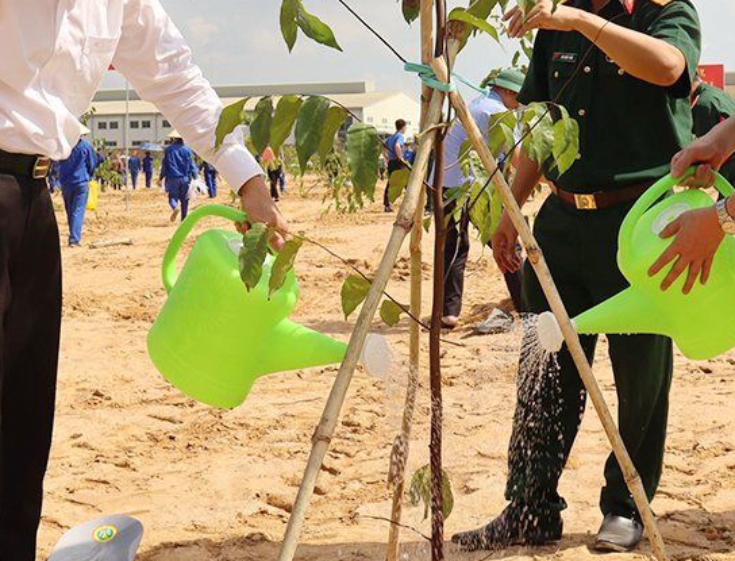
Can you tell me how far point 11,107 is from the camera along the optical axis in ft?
7.31

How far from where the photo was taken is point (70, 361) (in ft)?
20.8

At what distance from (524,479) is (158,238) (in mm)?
11586

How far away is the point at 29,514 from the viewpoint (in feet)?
8.44

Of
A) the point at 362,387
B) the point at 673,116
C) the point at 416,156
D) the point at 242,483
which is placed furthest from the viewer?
the point at 362,387

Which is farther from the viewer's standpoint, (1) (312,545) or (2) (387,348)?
(1) (312,545)

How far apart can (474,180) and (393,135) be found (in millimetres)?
9041

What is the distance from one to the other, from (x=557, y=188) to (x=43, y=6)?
5.44 feet

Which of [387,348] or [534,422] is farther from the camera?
[534,422]

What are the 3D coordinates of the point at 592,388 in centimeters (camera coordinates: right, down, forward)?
(48, 23, 219)

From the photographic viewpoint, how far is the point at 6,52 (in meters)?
2.20

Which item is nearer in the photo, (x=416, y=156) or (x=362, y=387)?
(x=416, y=156)

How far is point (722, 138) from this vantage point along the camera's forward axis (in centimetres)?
252

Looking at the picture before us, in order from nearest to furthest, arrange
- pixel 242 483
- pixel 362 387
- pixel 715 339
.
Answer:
pixel 715 339, pixel 242 483, pixel 362 387

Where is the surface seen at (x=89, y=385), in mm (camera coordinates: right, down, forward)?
(-1481, 556, 5702)

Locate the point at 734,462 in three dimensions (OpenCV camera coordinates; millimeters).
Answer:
(1466, 727, 4120)

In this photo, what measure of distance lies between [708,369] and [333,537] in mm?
2952

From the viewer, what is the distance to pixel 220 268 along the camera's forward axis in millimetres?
2354

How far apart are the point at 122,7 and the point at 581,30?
1122 millimetres

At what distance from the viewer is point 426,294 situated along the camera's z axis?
8.93m

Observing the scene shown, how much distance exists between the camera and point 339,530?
3586mm

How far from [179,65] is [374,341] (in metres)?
1.07

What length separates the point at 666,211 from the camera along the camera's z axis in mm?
2444
